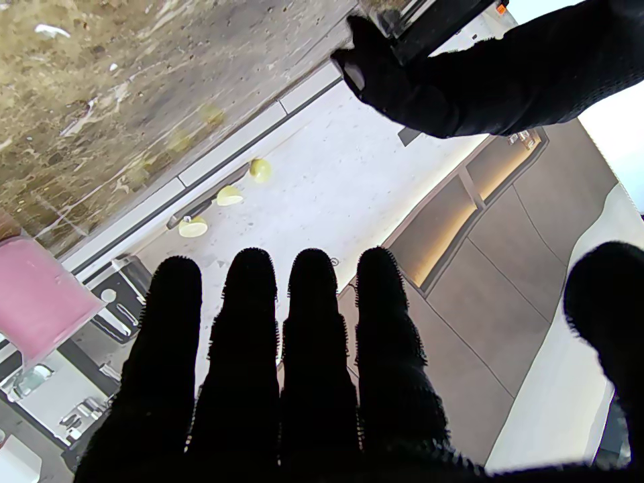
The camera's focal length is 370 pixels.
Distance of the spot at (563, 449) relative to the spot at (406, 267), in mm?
580 mm
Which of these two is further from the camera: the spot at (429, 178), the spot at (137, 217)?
the spot at (429, 178)
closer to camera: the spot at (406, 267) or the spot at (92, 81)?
the spot at (92, 81)
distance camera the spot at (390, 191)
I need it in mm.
785 mm
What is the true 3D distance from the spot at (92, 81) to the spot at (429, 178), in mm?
752 mm
